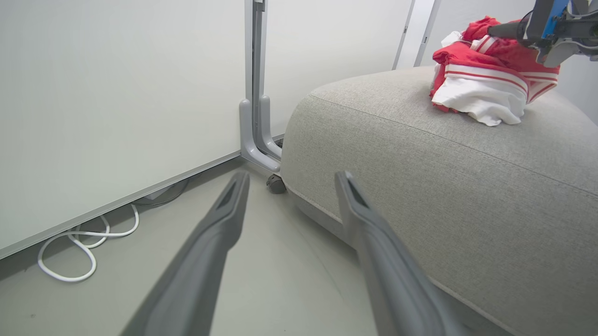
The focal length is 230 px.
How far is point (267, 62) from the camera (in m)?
0.678
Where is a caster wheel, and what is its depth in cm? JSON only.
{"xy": [274, 183], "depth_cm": 68.6}
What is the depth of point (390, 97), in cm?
39.5
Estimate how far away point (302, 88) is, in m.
0.850
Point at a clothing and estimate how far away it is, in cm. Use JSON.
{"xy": [491, 78], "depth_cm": 31.6}
